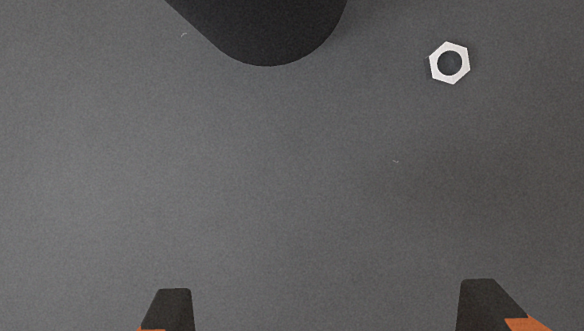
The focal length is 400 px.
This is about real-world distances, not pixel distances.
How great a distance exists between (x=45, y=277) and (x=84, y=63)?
0.360ft

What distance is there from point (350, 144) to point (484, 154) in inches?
2.41

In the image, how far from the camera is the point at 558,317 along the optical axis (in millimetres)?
192

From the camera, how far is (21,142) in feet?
0.624

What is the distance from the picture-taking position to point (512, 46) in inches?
7.09

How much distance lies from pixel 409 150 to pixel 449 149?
0.060ft

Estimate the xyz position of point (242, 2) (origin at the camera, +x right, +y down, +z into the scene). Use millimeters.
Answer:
(-11, -36, 88)

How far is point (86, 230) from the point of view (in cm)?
19.4

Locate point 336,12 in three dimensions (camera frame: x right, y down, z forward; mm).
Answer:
(16, -55, 144)

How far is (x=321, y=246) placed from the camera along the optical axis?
0.192 m

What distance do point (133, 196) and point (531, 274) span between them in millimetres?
194

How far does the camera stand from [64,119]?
188 mm

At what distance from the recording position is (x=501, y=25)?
0.179 metres

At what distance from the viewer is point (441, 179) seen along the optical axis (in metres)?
0.187
